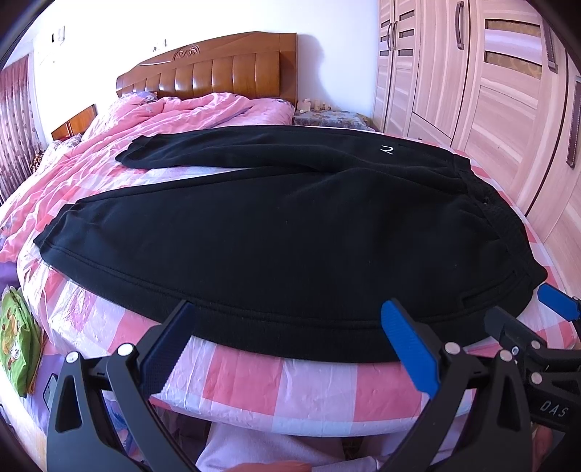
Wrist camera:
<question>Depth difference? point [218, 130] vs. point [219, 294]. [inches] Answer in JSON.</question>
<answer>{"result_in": 11.6}</answer>
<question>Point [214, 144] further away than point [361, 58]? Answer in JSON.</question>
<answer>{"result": false}</answer>
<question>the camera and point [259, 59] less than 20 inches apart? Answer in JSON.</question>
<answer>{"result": false}</answer>
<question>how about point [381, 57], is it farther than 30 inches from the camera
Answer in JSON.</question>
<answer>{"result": true}</answer>
